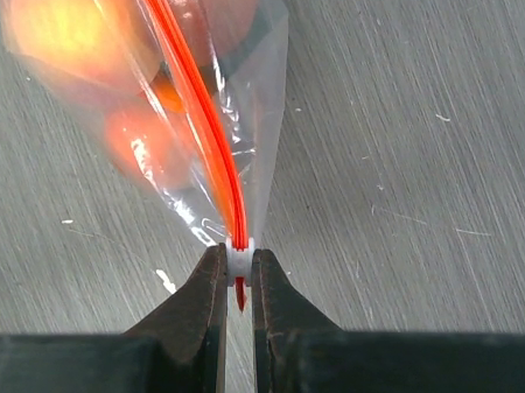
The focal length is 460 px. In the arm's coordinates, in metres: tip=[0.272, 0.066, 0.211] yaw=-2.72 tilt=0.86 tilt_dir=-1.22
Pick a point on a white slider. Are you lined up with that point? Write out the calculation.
White slider: at (238, 258)
Going straight down, the gripper lands at: (223, 220)
Offset right in the image: about -0.002 m
Offset up in the image: about 0.001 m
Image right, in the arm's axes = (cos(yaw), sin(yaw)) = (cos(-2.72), sin(-2.72)) = (-0.912, -0.409)
Image up, in the arm's axes = (-sin(yaw), cos(yaw)) = (0.409, -0.912)
Move = offset right * image right + offset up * image up = -0.002 * (-0.912, -0.409) + 0.001 * (0.409, -0.912) = (0.002, 0.000) m
Target = tip + move = (0.272, 0.066) + (0.002, 0.000) = (0.274, 0.066) m
Distance to move = sqrt(0.002^2 + 0.000^2) = 0.002 m
Lined up (within 0.02 m)? 0.002 < 0.02, so yes
